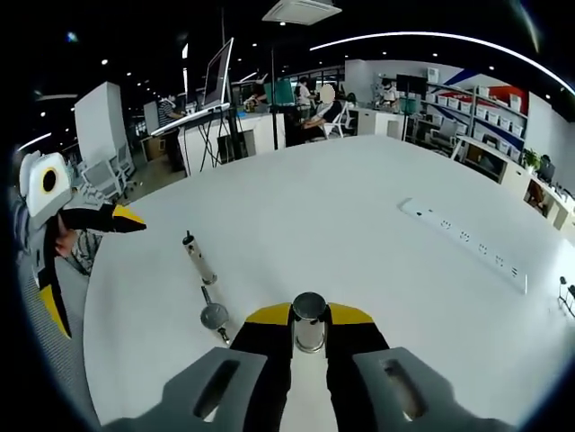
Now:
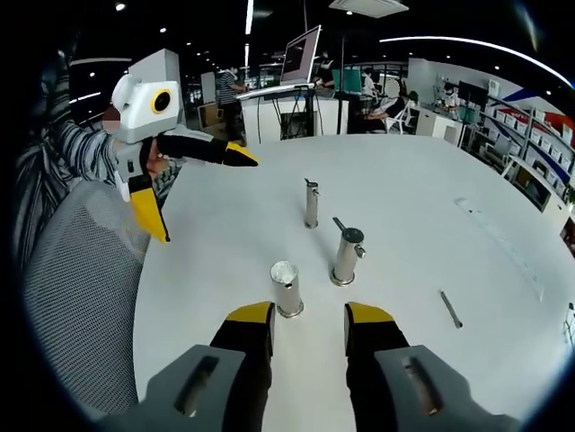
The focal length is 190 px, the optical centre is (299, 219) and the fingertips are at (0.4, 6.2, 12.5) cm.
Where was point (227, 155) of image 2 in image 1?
[116, 222]
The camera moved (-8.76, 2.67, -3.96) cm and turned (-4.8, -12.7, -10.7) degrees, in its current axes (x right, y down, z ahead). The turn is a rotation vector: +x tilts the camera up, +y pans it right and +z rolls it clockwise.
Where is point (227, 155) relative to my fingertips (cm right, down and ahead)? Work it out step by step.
Same point in image 1: (116, 222)
Lens distortion: too large to triangulate
Depth ~ 21.6 cm
Right of the camera ~ -8.9 cm
Down from the camera ~ -8.1 cm
Offset = (right, down, depth) - fingertips = (-8.9, -8.1, 21.6) - (0.4, 6.2, 12.5) = (-9.3, -14.3, 9.1) cm
Between the fingers? no
